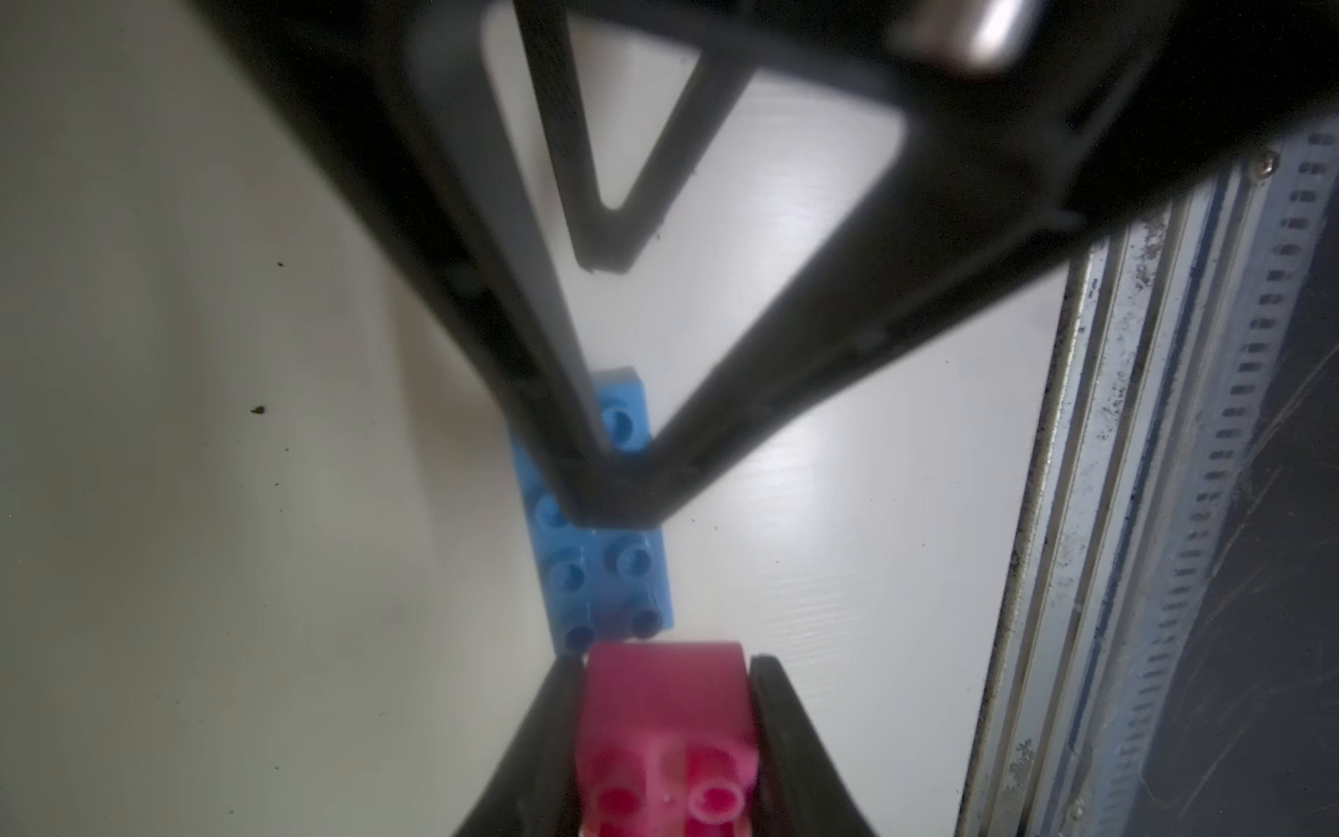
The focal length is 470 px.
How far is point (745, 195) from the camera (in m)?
0.165
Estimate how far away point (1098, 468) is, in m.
0.234
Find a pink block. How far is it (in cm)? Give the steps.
Pixel: (667, 736)
Opposite edges: (577, 740), (756, 740)
Span in pixels = 756 - 577 = 179 px
True span ≈ 2.8 cm
Distance from the camera = focal length × true span / span in pixels = 470 × 2.8 / 179 = 7.4 cm
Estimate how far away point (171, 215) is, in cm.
13.6
